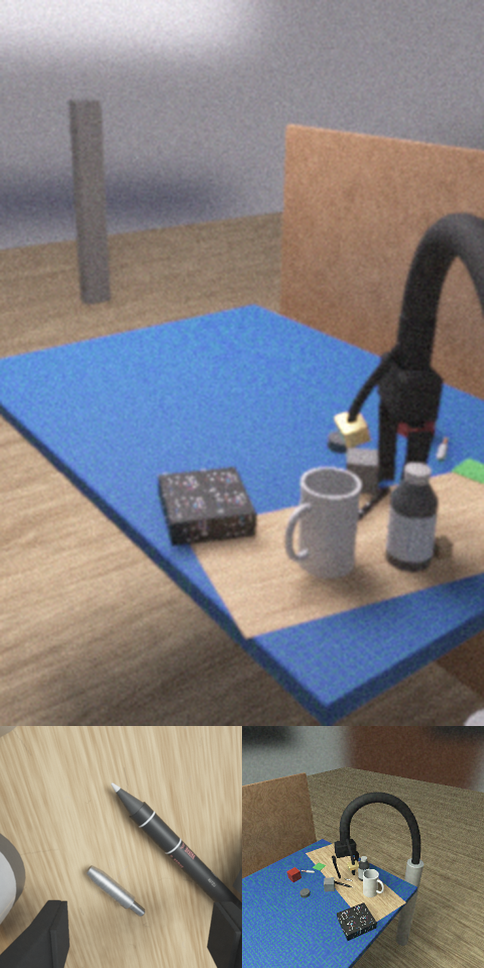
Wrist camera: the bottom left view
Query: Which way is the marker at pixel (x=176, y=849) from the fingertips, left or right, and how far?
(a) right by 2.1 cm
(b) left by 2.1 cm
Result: (a) right by 2.1 cm
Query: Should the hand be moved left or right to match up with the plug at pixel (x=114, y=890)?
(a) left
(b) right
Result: (a) left
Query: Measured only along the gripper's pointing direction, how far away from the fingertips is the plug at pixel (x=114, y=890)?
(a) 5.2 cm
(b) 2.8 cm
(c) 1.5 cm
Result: (b) 2.8 cm
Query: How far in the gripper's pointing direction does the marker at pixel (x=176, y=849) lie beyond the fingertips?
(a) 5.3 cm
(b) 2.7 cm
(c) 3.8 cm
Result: (b) 2.7 cm
